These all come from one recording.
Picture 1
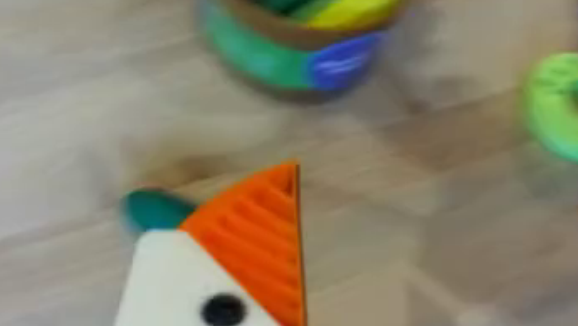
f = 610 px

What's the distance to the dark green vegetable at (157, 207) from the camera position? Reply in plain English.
The camera is 354 millimeters from the dark green vegetable at (157, 207).
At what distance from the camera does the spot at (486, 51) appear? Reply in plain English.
About 481 millimeters from the camera.
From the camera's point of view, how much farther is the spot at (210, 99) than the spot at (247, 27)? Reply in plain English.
Close to 64 millimeters.
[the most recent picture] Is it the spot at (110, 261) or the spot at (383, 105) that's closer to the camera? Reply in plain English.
The spot at (110, 261) is in front.
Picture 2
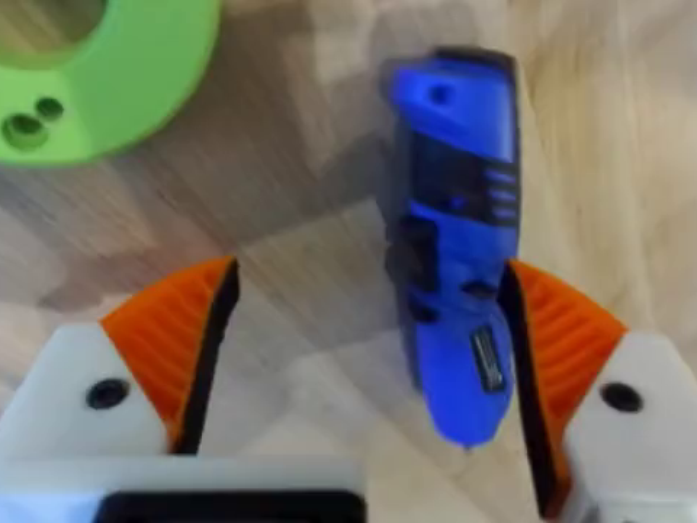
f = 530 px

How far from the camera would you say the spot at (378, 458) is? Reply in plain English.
321 millimeters from the camera.
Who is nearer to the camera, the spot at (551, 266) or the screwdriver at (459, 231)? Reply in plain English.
The screwdriver at (459, 231) is nearer.
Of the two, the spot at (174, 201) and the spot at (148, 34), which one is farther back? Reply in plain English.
the spot at (174, 201)
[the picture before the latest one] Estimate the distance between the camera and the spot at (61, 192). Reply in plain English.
Somewhere near 377 millimeters.
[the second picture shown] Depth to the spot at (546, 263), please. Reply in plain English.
Maybe 285 millimeters.
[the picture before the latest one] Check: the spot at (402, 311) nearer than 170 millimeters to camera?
No.
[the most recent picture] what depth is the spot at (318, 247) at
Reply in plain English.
Around 217 millimeters.
